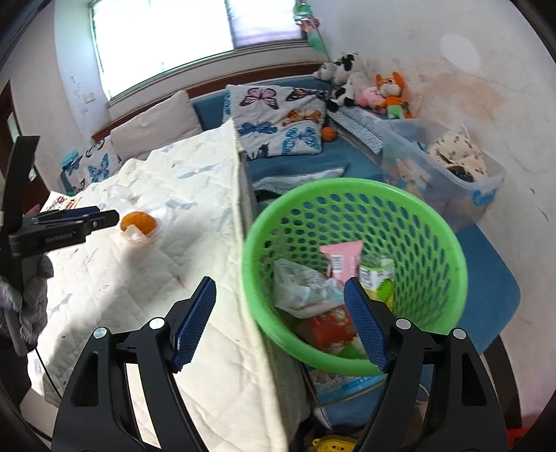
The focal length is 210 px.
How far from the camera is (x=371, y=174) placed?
33.26 inches

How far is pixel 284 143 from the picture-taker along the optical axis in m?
1.037

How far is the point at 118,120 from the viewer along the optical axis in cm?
120.8

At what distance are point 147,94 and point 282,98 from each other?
137.4cm

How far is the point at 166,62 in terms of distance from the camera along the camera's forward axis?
52.65 inches

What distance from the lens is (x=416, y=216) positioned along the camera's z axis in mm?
266

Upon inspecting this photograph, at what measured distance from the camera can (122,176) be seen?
0.504 m

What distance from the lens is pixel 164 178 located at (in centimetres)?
43.2

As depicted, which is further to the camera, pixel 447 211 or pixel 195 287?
pixel 447 211

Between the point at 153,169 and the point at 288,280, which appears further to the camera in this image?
the point at 153,169

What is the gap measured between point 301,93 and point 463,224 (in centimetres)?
104.2

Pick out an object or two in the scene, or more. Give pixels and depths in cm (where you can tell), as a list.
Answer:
- small carton (377, 275): 30.8 cm
- clear storage bin (487, 181)
- green basket (448, 243): 20.9 cm

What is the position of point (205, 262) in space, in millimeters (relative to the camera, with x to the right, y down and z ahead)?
(-90, 46, 247)

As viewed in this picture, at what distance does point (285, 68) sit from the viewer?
125.0cm

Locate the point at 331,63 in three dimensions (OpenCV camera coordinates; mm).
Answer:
(321, -1005, 1033)

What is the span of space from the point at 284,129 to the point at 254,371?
3.612ft

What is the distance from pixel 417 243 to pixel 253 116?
1.064 m

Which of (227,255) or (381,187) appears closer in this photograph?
(227,255)
